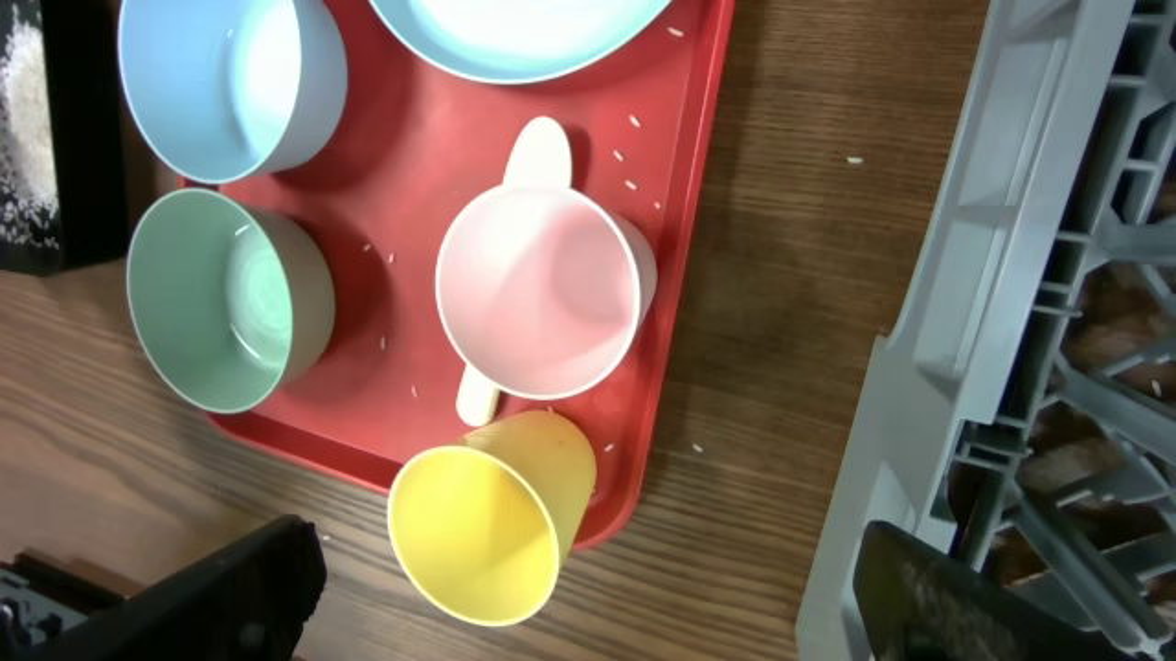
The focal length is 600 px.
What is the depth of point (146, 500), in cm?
43.3
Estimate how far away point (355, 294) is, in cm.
33.4
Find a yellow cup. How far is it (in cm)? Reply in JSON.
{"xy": [487, 496], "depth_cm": 29.1}
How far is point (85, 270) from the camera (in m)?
0.411
